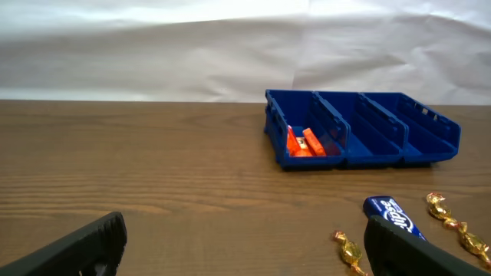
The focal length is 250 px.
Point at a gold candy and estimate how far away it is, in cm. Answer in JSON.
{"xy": [350, 249], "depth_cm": 27.6}
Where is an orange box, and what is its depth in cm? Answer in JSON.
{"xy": [314, 144], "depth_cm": 42.0}
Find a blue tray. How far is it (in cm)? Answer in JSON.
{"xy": [376, 129], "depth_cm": 45.1}
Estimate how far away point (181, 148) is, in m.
0.445
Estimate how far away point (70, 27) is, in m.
0.512
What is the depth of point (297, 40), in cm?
56.2
